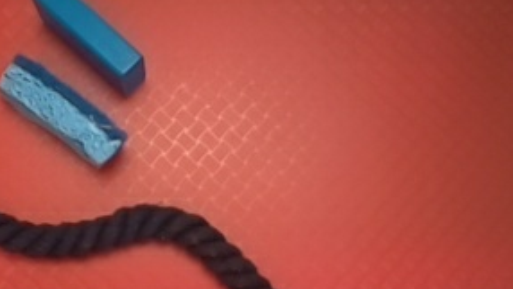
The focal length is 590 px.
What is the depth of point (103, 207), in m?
0.29
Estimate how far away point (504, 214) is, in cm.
29.8
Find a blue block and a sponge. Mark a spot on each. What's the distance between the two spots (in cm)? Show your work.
Blue block: at (86, 31), depth ≈ 28.2 cm
Sponge: at (61, 110), depth ≈ 28.2 cm
Difference across the image ≈ 4.0 cm
Depth difference = 28.2 - 28.2 = 0.0 cm
Total distance = √(difference across the image² + depth difference²) = √(4.0² + 0.0²) = 4.0 cm
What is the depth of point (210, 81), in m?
0.30
